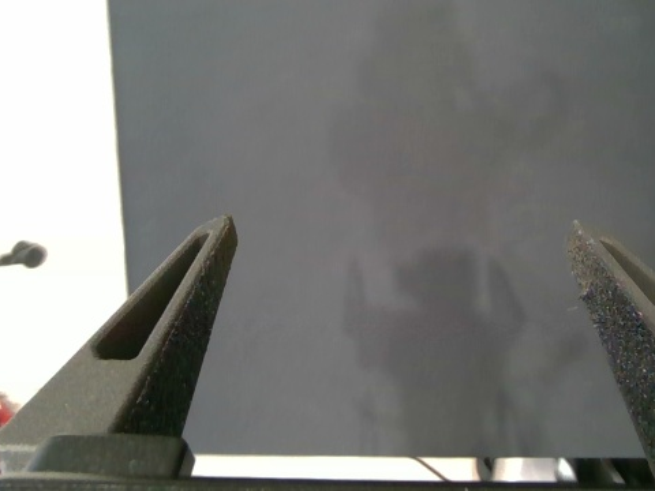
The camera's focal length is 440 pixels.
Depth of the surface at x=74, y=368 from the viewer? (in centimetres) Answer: 7.7 cm
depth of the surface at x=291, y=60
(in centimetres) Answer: 34.9 cm
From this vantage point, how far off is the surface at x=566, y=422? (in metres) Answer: 0.303 m
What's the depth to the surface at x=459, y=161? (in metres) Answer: 0.319 m
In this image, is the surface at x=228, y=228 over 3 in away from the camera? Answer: yes
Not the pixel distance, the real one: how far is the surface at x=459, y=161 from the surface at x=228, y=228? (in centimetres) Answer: 24.2 cm
